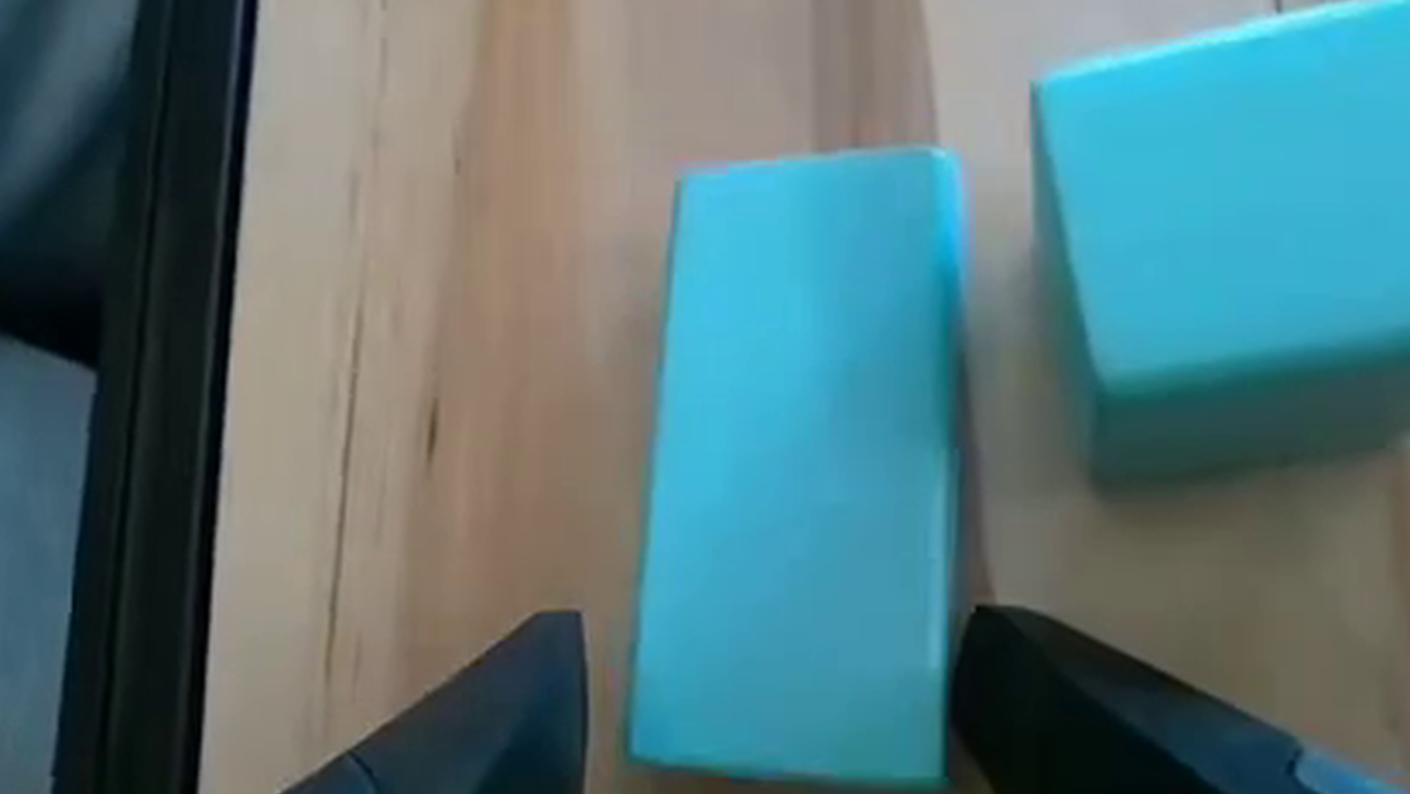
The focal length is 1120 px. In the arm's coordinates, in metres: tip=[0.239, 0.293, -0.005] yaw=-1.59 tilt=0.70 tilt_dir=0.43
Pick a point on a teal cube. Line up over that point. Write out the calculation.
Teal cube: at (1285, 258)
Going straight down, the gripper lands at: (803, 651)
Gap right in the image ≈ 0.043 m
Gap up in the image ≈ 0.026 m
Image right, in the arm's axes = (cos(yaw), sin(yaw)) = (cos(-1.59), sin(-1.59)) = (-0.019, -1.000)
Image up, in the arm's axes = (-sin(yaw), cos(yaw)) = (1.000, -0.019)
Move = gap right × image right + gap up × image up = 0.043 × (-0.019, -1.000) + 0.026 × (1.000, -0.019) = (0.025, -0.043) m
Goal = tip + move = (0.239, 0.293) + (0.025, -0.043) = (0.264, 0.250) m
Length of the move = √(0.025² + (-0.043)²) = 0.050 m
Lined up already (within 0.02 m)? 0.050 ≥ 0.02, so no
